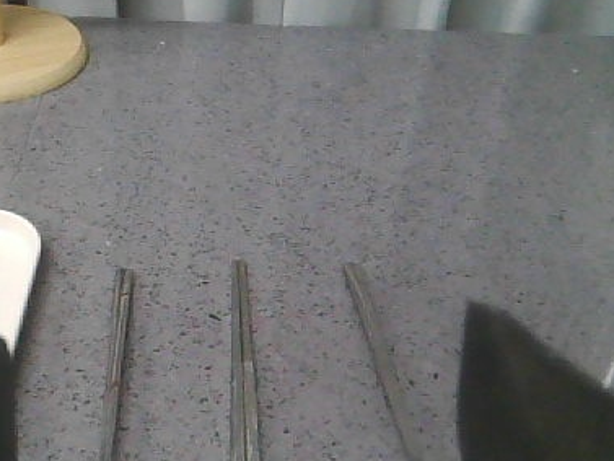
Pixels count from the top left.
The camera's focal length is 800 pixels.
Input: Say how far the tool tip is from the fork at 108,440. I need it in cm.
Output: 24.3 centimeters
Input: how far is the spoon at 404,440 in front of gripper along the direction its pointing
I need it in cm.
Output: 18.8 centimeters
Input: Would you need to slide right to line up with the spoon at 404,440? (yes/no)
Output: Yes
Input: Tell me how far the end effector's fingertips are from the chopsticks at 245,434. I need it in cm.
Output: 24.2 centimeters
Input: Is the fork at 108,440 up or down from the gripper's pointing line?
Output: Down
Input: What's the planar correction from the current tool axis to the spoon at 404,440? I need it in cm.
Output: Right: 7.3 centimeters / down: 16.2 centimeters
